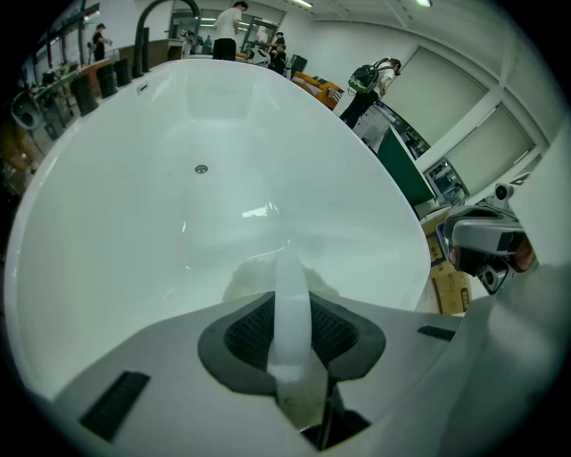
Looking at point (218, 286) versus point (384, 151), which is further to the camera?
point (384, 151)

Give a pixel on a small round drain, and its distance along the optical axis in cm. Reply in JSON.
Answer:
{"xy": [201, 169], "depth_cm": 58.0}

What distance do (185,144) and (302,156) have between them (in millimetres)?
658

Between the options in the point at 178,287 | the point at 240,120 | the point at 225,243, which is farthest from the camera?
the point at 240,120

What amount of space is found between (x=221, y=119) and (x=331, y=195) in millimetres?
1000

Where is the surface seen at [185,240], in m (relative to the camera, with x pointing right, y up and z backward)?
(-0.373, -0.043, -0.426)

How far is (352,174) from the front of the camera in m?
0.363

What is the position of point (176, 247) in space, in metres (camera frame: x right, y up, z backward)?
(-0.390, -0.066, -0.396)

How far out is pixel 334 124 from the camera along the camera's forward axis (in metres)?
0.377

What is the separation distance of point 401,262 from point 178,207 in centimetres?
77.2

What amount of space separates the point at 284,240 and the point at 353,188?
33.0 centimetres

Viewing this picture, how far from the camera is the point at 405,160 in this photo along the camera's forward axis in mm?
1438

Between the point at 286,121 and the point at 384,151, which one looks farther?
the point at 384,151

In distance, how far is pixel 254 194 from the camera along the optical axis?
638mm

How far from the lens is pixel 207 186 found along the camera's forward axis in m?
0.559

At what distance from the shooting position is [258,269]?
48.2cm

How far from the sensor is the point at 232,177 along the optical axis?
633mm

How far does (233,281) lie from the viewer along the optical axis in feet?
1.423
